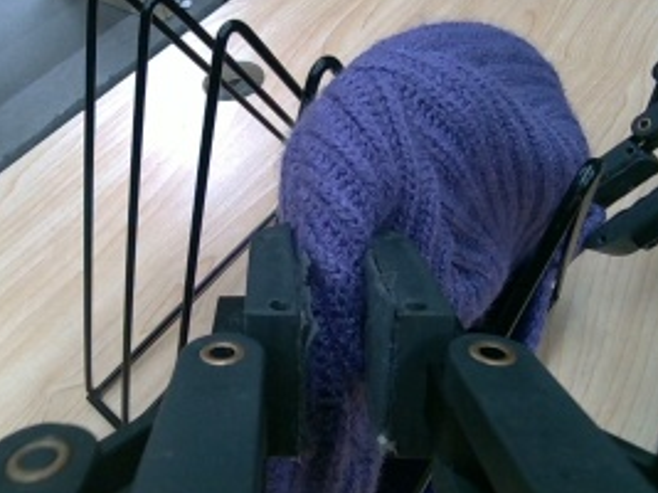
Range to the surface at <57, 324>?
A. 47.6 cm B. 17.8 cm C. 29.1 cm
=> C
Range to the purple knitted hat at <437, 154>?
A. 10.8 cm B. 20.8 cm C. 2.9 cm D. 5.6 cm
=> A
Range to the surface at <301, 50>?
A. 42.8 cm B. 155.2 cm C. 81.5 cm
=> A
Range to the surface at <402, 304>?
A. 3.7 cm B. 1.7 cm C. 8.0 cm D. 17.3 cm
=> C
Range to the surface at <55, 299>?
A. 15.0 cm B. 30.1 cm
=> B
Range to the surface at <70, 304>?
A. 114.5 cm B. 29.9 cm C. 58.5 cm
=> B
